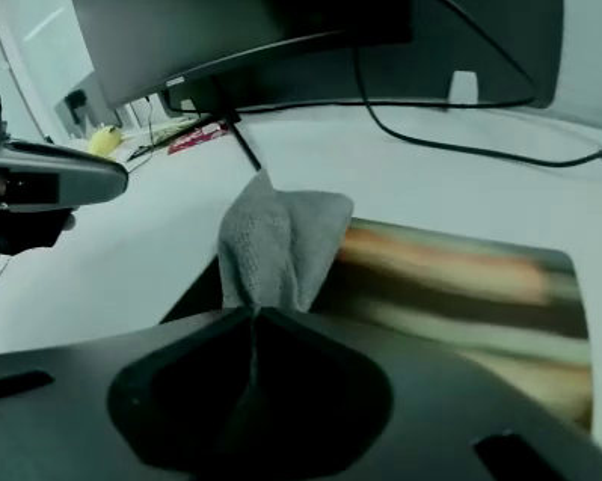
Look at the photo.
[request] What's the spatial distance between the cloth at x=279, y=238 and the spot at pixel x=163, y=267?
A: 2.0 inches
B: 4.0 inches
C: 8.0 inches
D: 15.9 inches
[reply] B
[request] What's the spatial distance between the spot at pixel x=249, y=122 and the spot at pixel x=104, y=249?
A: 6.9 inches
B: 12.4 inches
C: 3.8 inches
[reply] B
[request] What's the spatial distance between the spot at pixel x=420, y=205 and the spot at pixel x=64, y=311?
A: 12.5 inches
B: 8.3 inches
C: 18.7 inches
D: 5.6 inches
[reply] A
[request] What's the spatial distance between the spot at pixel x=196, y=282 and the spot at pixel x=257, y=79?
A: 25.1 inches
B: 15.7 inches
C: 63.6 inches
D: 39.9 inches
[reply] B
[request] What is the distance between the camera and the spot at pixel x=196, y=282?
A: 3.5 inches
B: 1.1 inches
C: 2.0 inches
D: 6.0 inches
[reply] D
